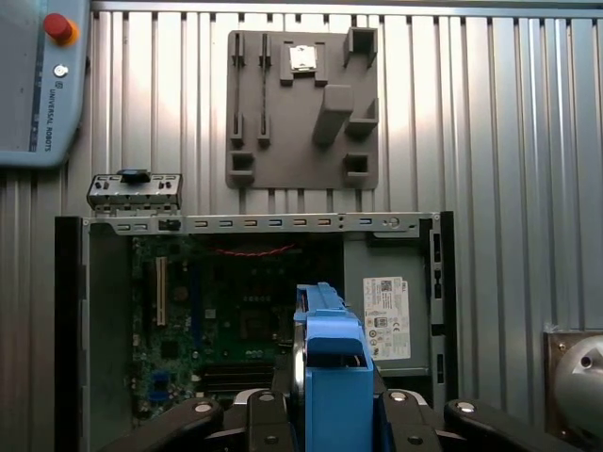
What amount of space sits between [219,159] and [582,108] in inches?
20.95

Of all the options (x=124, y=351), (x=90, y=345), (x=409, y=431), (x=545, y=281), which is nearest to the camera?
(x=409, y=431)

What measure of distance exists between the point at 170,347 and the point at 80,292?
7.04 inches

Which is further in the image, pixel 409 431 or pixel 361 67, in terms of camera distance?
pixel 361 67

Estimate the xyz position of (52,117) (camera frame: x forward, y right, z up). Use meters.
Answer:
(0.464, -0.314, 0.143)

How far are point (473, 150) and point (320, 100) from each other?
0.229 meters

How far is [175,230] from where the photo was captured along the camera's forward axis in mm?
330

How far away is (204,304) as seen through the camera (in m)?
0.479

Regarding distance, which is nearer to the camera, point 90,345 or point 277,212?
point 90,345

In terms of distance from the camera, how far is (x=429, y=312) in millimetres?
349

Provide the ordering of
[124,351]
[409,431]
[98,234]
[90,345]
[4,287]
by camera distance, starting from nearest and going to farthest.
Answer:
1. [409,431]
2. [90,345]
3. [98,234]
4. [124,351]
5. [4,287]

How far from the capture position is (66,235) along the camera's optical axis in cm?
32.3

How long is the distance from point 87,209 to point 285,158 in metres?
0.274

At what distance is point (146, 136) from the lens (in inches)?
19.96

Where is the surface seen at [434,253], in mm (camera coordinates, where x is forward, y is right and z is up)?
(346, 124, -21)

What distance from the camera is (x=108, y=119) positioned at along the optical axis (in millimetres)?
505

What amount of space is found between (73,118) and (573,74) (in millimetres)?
699

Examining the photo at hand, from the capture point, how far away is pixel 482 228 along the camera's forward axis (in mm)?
524

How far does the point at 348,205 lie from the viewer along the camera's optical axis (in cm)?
51.5

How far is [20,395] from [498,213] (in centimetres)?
69.3

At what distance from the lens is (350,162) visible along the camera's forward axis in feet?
1.591

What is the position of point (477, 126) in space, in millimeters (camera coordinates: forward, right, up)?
(531, 252, 149)

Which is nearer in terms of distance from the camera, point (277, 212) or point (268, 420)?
point (268, 420)
